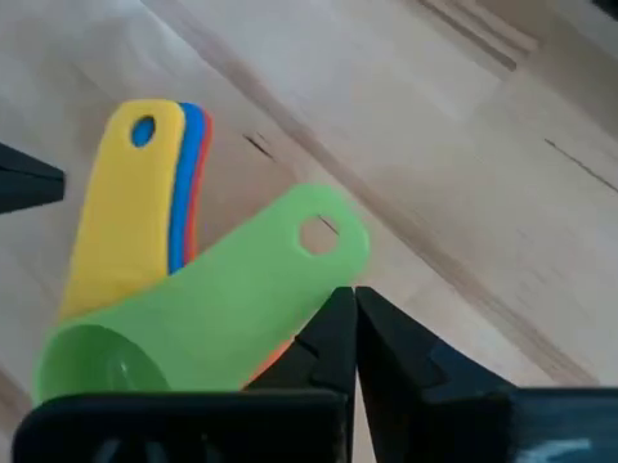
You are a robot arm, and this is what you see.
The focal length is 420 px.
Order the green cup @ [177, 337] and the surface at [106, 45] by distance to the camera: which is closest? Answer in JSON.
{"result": "green cup @ [177, 337]"}
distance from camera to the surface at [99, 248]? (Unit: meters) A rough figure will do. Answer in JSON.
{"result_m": 0.13}
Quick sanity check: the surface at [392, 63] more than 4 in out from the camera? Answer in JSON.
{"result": true}
